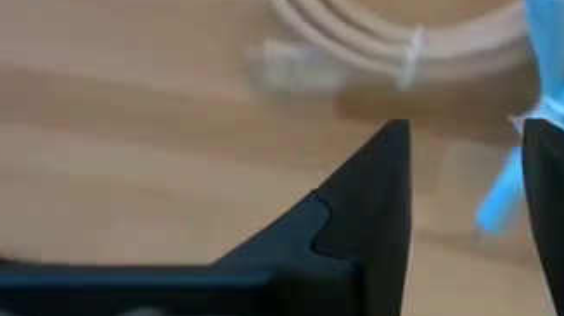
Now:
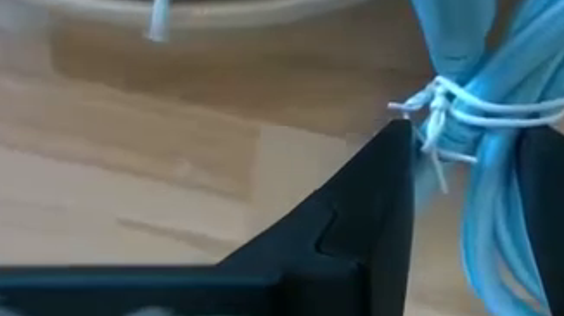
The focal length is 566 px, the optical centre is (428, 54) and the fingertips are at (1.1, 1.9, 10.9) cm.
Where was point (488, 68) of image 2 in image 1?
out of view
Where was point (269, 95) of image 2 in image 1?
[454, 124]
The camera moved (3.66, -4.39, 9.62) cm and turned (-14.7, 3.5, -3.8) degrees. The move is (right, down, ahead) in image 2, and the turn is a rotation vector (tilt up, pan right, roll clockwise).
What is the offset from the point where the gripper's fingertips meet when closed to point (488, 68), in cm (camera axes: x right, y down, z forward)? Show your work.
In image 1: out of view, so can't triangulate
Estimated depth ~ 10.1 cm
Right of the camera = (x - centre x) * depth / focal length = (488 - 428) * 10.1 / 566 = 1.1 cm
Down from the camera = (y - centre y) * depth / focal length = (68 - 54) * 10.1 / 566 = 0.2 cm
Offset = (right, down, depth) - fingertips = (1.1, 0.2, 10.1) - (1.1, 1.9, 10.9) = (0.0, -1.7, -0.8) cm
Is that point where the fingertips would close? maybe
